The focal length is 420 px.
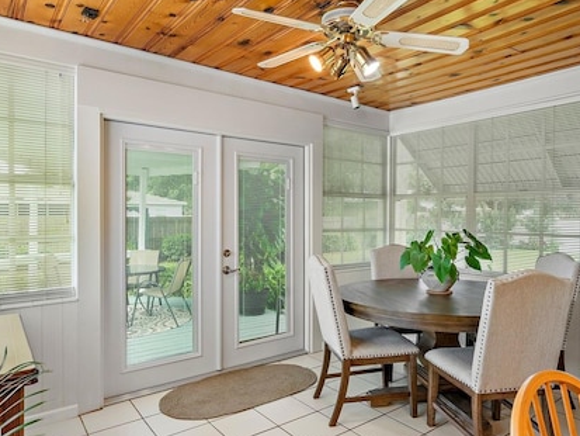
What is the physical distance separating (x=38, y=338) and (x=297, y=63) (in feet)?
8.25

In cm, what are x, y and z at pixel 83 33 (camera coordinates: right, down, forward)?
(-129, -116, 280)

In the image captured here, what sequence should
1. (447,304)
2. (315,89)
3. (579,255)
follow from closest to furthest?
(447,304)
(579,255)
(315,89)

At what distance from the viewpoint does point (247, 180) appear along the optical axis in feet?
12.0

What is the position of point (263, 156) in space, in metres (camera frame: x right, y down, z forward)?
(-0.22, -0.53, 3.71)

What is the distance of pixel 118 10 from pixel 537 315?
274cm

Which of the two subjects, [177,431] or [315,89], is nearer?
[177,431]

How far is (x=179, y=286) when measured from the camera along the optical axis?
10.9ft

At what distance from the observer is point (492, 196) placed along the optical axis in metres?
3.68

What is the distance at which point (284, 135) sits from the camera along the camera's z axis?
3.76 metres

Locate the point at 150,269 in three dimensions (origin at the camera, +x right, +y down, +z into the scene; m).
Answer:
(-1.02, 0.38, 3.22)

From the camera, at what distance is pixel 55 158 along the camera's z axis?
9.28 ft

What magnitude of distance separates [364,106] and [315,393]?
2.85 metres

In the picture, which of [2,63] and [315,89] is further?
[315,89]

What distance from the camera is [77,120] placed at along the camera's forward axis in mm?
2835

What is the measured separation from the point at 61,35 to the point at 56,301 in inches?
65.5

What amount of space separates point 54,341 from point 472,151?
3.64 meters

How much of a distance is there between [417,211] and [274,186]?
1593 mm

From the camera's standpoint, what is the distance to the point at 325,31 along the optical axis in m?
2.05

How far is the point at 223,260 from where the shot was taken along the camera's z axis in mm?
3490

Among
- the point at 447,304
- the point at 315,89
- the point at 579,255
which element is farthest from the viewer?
the point at 315,89

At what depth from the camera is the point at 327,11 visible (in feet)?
7.14
